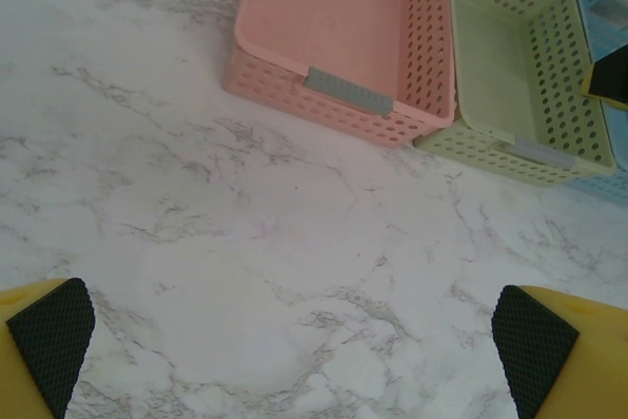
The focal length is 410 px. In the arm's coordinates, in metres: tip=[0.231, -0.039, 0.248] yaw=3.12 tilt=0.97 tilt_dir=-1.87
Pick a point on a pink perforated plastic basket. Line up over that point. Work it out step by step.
Pink perforated plastic basket: at (344, 32)
Spot straight below the gripper: (172, 335)
Gap right in the picture: about 0.149 m
Gap up in the picture: about 0.327 m
Picture right, in the arm's axes = (cos(yaw), sin(yaw)) = (cos(3.12), sin(3.12)) = (-1.000, 0.022)
Picture up, in the arm's axes = (-sin(yaw), cos(yaw)) = (-0.022, -1.000)
Move = gap right * picture right + gap up * picture up = 0.149 * (-1.000, 0.022) + 0.327 * (-0.022, -1.000) = (-0.156, -0.324) m
Goal = tip + move = (0.231, -0.039) + (-0.156, -0.324) = (0.075, -0.363) m
Length of the move = sqrt((-0.156)^2 + (-0.324)^2) = 0.360 m
Already lined up (within 0.02 m)? 0.360 >= 0.02, so no
